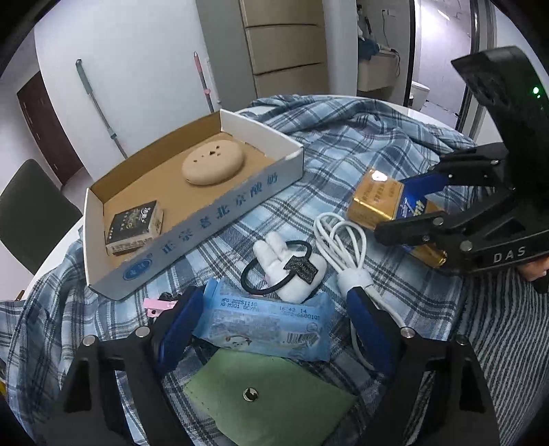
| range to the snap at [250, 394] | 10 cm |
| the light-blue tissue pack at [268, 325] camera range | 10 cm |
| estimated depth of the cardboard tray at [219, 202] | 17 cm |
